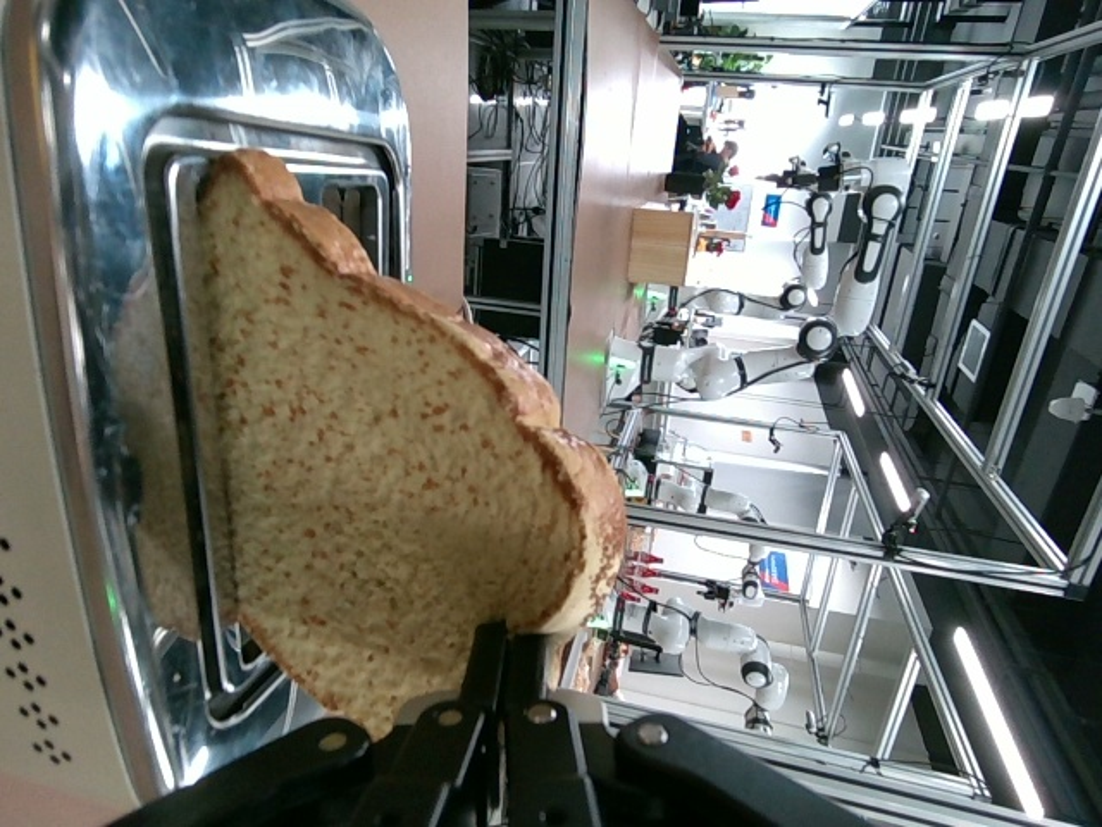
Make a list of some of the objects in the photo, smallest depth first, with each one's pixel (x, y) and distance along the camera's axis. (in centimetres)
1. silver toaster: [128, 679], 15.8 cm
2. wooden box: [662, 242], 233.1 cm

